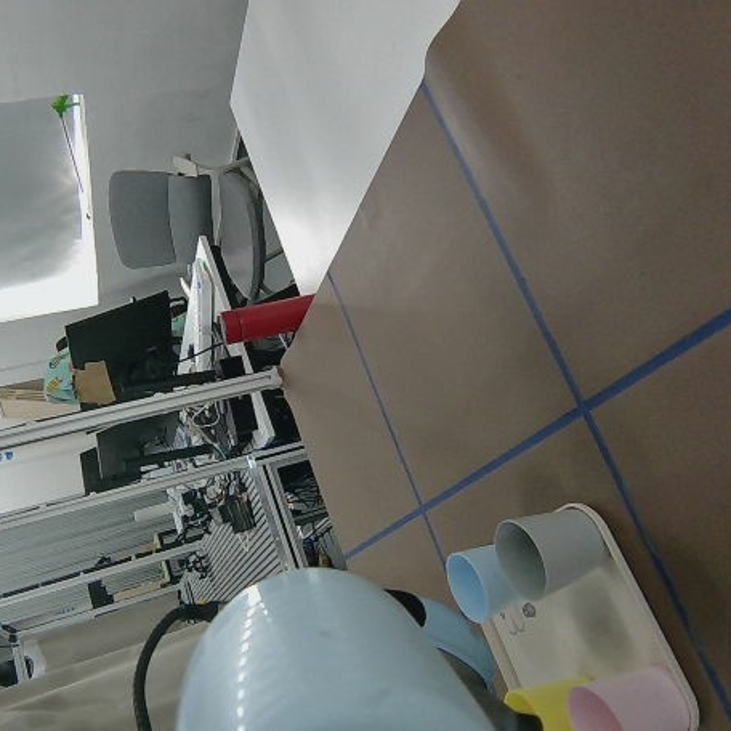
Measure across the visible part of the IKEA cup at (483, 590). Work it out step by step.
True size ≈ 6.8 cm
Opposite edges: (463, 552), (495, 612)
Size in pixels = √((495 − 463)² + (612 − 552)²) = 68 px
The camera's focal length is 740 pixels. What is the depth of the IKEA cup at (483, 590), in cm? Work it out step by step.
Depth = focal length × true size / size in pixels = 740 × 6.8 / 68 = 74.0 cm
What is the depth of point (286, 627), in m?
0.171
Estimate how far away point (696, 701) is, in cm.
63.6
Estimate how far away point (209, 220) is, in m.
3.172
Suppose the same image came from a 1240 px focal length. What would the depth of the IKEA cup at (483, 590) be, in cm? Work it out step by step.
Depth = focal length × true size / size in pixels = 1240 × 6.8 / 68 = 124.0 cm
